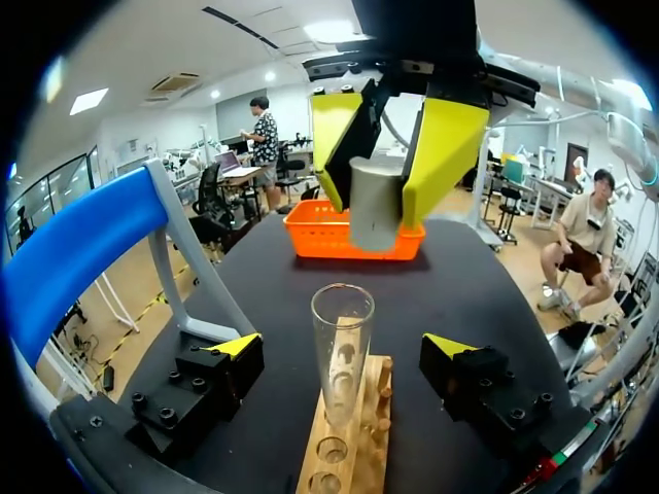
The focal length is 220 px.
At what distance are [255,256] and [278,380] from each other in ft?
1.05

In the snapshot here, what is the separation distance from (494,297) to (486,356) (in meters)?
0.37

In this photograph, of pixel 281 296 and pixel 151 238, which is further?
pixel 281 296

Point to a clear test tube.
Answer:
(342,344)

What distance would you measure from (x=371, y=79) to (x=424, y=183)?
75 mm

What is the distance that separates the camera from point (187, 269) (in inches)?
72.40

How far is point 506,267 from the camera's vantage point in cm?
167.4

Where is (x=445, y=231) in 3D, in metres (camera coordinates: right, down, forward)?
(0.309, -0.078, 0.587)

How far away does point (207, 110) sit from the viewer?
13.846ft

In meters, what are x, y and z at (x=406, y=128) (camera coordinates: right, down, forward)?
(1.530, -2.989, 4.242)

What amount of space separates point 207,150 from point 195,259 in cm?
294.2

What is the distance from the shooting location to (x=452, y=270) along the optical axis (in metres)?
0.42

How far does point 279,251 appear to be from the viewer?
0.51 metres

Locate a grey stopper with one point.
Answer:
[373,204]

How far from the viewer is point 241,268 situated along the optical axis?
453 mm

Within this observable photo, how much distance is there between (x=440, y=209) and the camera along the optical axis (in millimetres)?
3009

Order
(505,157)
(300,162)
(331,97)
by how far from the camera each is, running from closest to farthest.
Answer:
(331,97) → (300,162) → (505,157)

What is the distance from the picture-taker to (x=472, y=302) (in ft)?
1.11

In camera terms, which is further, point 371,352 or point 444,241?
point 444,241
